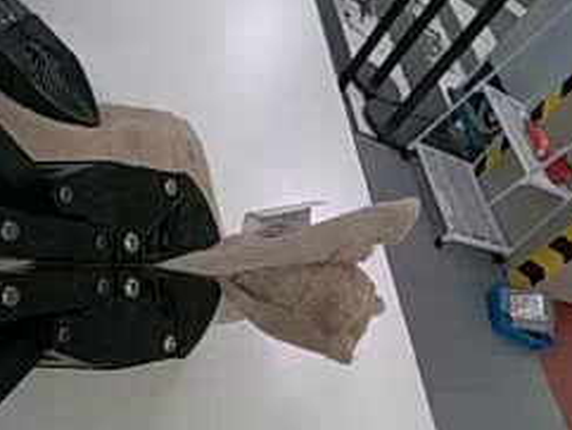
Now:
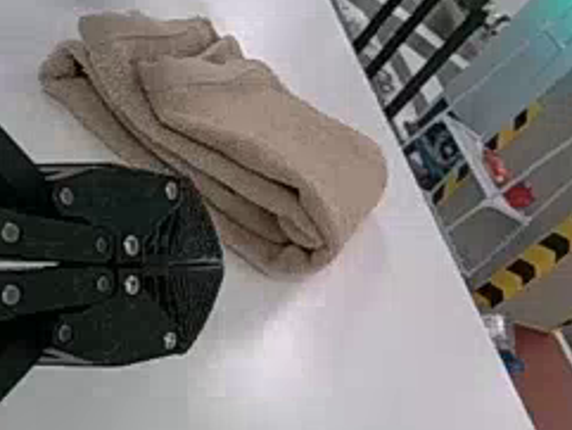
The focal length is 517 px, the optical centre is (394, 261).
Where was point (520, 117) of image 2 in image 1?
[569, 83]
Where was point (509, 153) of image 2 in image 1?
[553, 123]
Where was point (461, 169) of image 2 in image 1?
[503, 140]
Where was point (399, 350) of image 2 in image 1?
out of view
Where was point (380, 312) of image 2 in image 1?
[286, 401]
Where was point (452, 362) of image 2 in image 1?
out of view
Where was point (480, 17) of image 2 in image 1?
out of view
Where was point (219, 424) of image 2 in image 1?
out of view
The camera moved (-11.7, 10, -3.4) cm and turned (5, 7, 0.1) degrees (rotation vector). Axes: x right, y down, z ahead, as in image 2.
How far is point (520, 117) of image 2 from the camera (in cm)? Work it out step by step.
Match in image 1: (569, 83)
Lens distortion: small
With the camera's turn undone = (569, 83) rotated by (-5, -7, -0.1) degrees = (497, 137)
Disparity in x = 497 - 520 = -23 px
Pixels from centre = 497 - 394 = 103 px
Depth = (focal length * move right - pixels from centre * move ahead) / disparity = (517 * (-11.7) - 103 * (-3.4)) / (-23) = (-6048.9 - (-350.2)) / (-23) = -5698.7 / (-23) = 247.8 cm
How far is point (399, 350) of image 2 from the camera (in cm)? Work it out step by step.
Match in image 1: out of view, so can't triangulate
Estimated depth: about 38.5 cm
